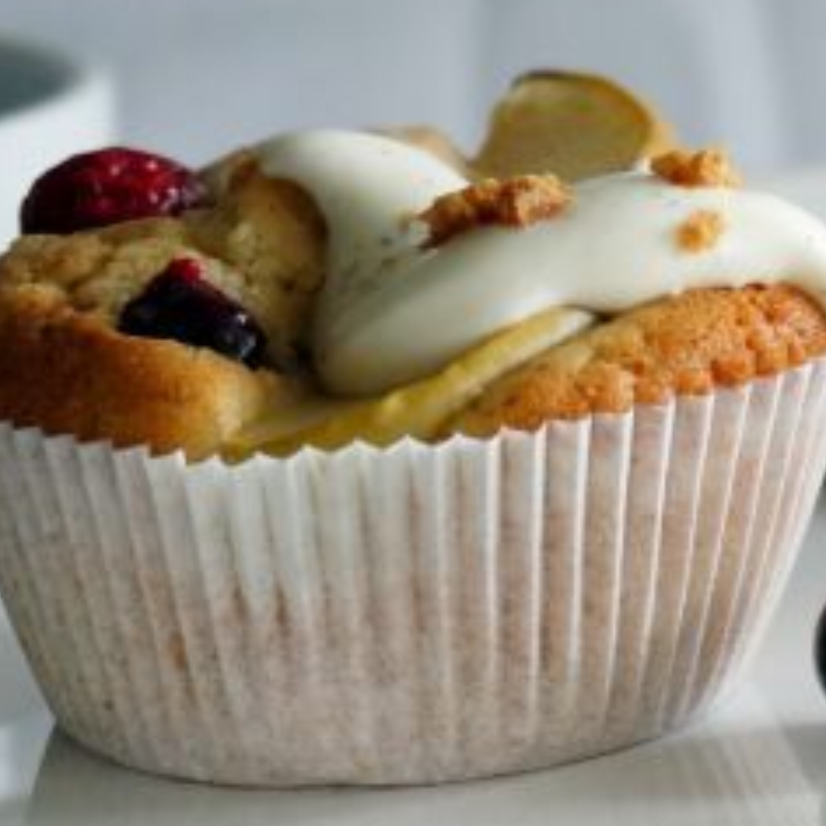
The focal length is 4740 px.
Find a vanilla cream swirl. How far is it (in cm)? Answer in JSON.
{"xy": [519, 264], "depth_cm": 35.8}
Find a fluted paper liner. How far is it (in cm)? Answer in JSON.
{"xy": [404, 582], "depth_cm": 35.9}
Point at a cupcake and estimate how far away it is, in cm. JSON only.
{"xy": [393, 439], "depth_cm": 35.4}
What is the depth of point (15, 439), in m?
0.36
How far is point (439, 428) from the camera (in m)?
0.35
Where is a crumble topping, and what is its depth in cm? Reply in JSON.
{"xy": [495, 204], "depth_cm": 36.1}
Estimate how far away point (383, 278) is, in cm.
36.3
